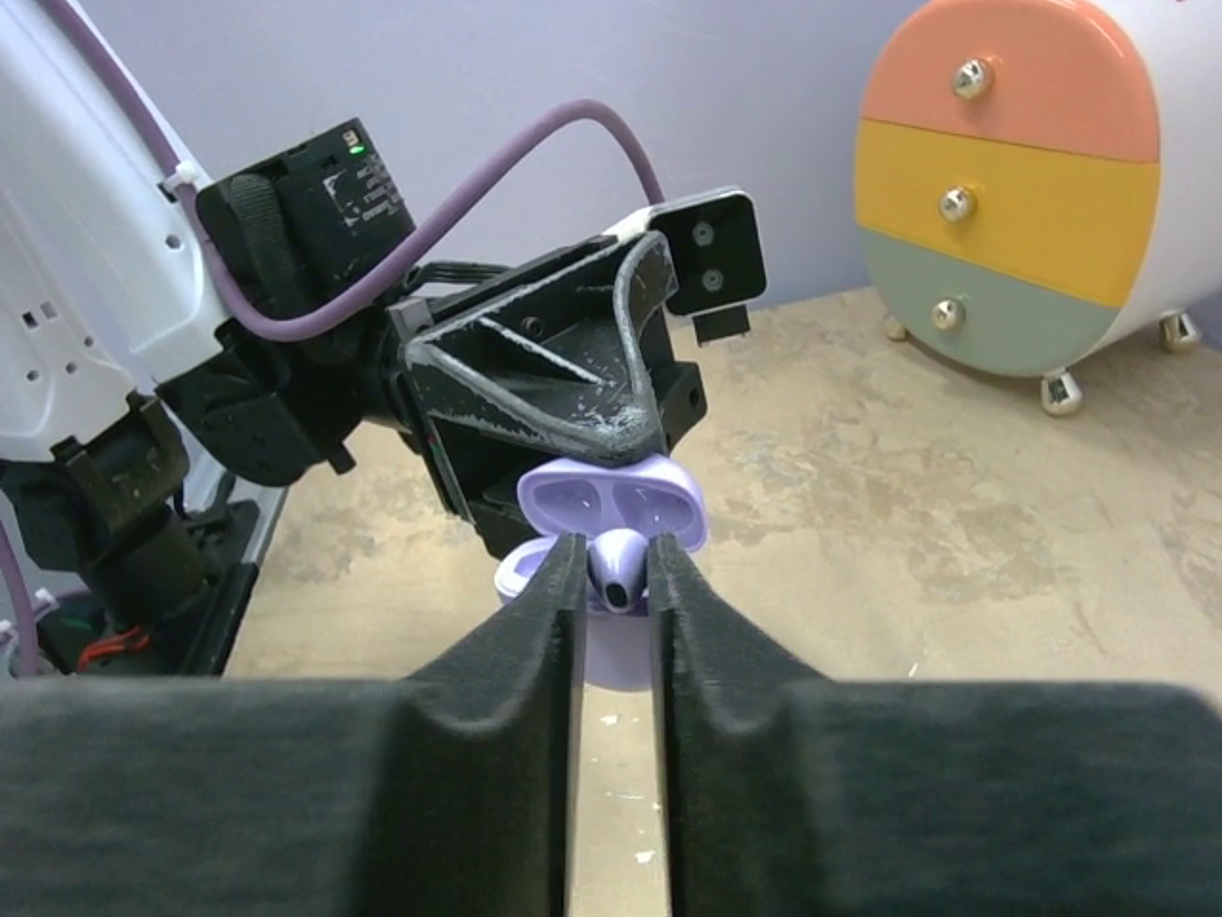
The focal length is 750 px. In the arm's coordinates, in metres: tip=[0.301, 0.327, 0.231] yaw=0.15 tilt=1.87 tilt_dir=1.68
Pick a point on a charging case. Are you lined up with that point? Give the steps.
Charging case: at (652, 497)
Where the gripper would land, going straight down: (619, 555)
Offset right in the picture: about 0.007 m
Offset up in the picture: about 0.013 m
Picture right, in the arm's axes = (cos(yaw), sin(yaw)) = (cos(0.15), sin(0.15)) = (0.989, 0.149)
Picture up, in the arm's axes = (-sin(yaw), cos(yaw)) = (-0.149, 0.989)
Move = offset right * picture right + offset up * picture up = 0.007 * (0.989, 0.149) + 0.013 * (-0.149, 0.989) = (0.005, 0.014) m
Target = tip + move = (0.301, 0.327) + (0.005, 0.014) = (0.306, 0.341) m
Length of the move = sqrt(0.005^2 + 0.014^2) = 0.015 m
Lined up (within 0.02 m)? 0.015 < 0.02, so yes
